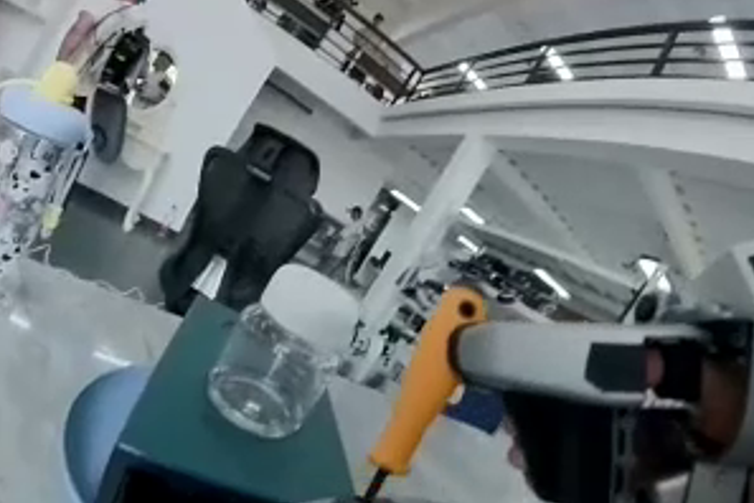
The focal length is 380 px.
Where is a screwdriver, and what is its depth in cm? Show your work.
Position in the image: (425, 387)
Edges: (392, 477), (469, 289)
Size in the image = √((469 − 392)² + (477 − 289)²) = 203 px
True size ≈ 8.9 cm
Distance = focal length × true size / size in the image = 380 × 8.9 / 203 = 16.7 cm
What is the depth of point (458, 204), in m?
3.465
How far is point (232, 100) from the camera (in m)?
3.319
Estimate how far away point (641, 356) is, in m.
0.129
